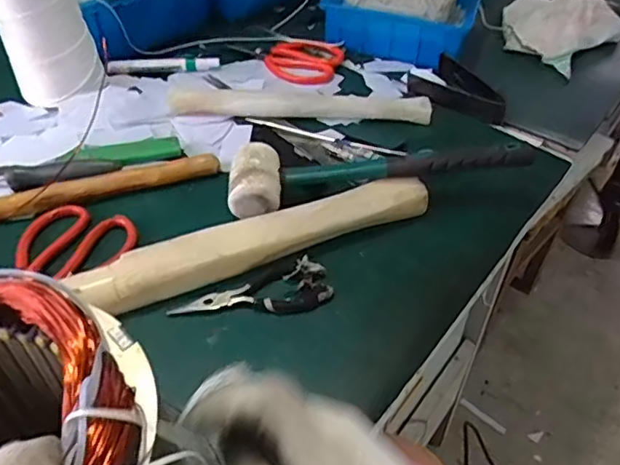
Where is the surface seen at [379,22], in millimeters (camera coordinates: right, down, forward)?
(88, -265, 708)

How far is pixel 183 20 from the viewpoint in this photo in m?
0.742

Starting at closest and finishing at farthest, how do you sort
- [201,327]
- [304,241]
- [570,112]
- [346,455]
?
[346,455] < [201,327] < [304,241] < [570,112]

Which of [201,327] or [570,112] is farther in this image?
[570,112]

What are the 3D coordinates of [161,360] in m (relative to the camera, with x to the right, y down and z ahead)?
(-0.110, 0.095, 0.428)

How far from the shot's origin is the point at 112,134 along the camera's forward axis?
0.606 meters

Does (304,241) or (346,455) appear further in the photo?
(304,241)

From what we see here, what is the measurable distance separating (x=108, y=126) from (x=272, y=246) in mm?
256

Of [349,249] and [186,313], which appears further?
[349,249]

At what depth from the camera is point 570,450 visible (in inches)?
46.36

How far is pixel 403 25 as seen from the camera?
2.285ft

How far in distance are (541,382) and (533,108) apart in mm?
673

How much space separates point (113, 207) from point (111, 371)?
0.323 m

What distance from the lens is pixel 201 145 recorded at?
612mm

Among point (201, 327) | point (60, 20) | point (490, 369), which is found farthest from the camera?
point (490, 369)

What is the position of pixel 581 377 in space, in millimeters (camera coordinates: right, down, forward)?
(633, 338, 1277)

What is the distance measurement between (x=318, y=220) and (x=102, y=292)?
18.5cm

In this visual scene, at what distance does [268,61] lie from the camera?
0.721 metres

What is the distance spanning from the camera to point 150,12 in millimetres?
700

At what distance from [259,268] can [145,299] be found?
9.5 centimetres

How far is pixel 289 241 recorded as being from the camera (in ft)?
1.591

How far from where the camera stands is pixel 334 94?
26.48 inches

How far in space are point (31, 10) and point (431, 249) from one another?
47.6 cm
